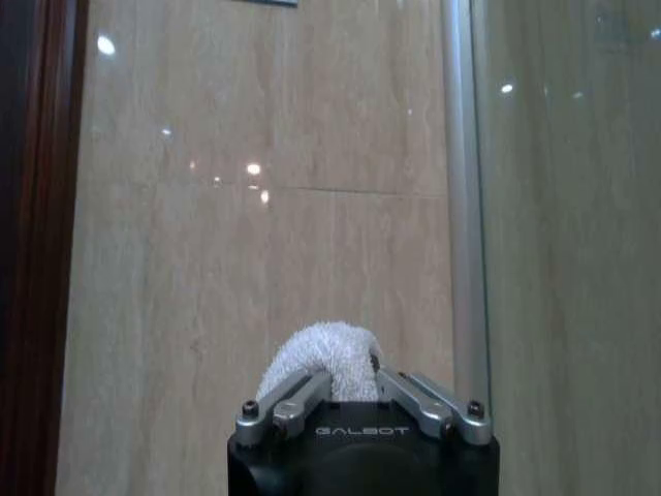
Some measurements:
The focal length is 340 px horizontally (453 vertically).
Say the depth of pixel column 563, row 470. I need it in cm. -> It's 48.3cm away.
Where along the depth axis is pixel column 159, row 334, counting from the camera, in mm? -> It's 427mm away.
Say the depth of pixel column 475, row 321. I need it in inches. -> Estimated at 18.0in.
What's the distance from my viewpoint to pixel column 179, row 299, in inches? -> That's 17.2in.
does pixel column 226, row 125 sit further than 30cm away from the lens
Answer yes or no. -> yes
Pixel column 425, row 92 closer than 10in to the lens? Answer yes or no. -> no
